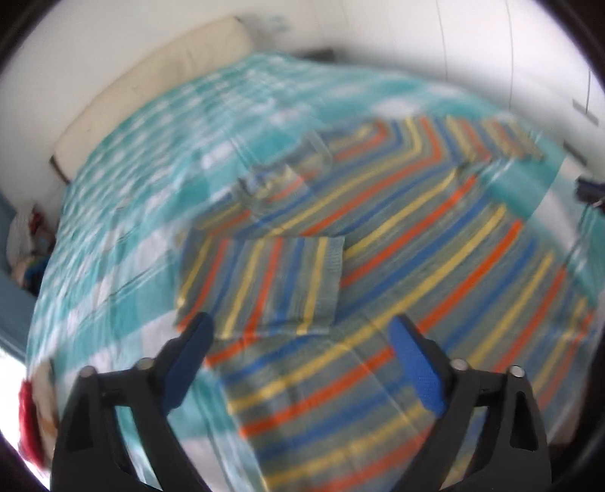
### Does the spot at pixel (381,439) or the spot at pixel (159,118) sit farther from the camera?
The spot at pixel (159,118) lies farther out.

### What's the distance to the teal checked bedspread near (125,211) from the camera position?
Maybe 49.8 centimetres.

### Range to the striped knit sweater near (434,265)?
It's 19.4 centimetres away.

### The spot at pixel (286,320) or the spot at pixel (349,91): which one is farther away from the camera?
I'd go with the spot at pixel (349,91).

